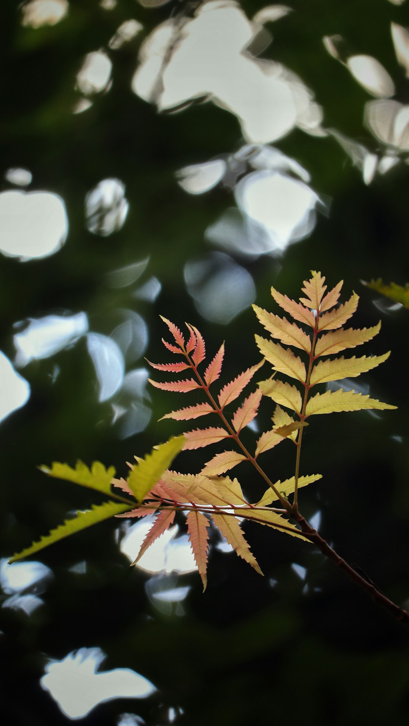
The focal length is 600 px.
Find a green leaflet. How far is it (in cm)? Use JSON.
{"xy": [74, 526], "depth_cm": 19.9}
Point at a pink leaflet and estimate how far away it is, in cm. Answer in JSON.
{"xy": [198, 542], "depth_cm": 28.1}
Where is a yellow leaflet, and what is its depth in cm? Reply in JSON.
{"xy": [342, 402], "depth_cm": 27.0}
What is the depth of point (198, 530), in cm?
28.2
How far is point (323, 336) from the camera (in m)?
0.284
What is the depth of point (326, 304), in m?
0.288
